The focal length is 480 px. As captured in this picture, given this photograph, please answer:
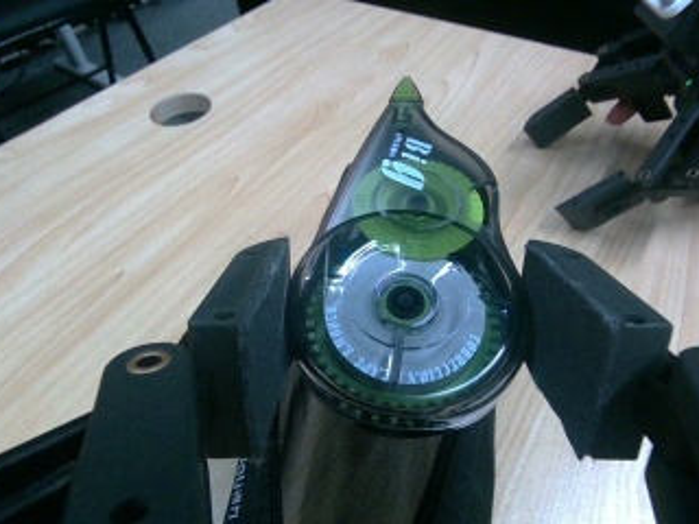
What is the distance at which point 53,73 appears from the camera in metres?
1.741

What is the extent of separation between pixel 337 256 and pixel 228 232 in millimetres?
211

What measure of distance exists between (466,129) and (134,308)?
0.830 ft

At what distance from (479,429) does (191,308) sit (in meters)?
0.176

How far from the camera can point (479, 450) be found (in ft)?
0.420

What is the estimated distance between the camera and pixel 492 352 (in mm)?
90

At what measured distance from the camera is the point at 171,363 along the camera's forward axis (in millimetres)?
69

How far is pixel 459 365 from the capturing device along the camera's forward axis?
0.292 feet

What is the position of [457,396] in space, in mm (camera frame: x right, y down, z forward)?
(20, 25, 88)

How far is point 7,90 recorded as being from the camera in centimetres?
167.9

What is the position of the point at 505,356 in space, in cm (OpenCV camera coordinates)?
(3.0, 1.8, 9.0)

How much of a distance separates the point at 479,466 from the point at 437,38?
42.2 centimetres

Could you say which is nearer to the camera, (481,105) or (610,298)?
(610,298)

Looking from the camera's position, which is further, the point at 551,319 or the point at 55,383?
the point at 55,383

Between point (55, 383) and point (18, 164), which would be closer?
point (55, 383)

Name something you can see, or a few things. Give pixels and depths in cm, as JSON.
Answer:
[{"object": "correction tape dispenser", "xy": [403, 295], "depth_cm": 9.3}]

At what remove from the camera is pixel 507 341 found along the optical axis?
91 millimetres

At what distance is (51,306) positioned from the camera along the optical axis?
0.264m
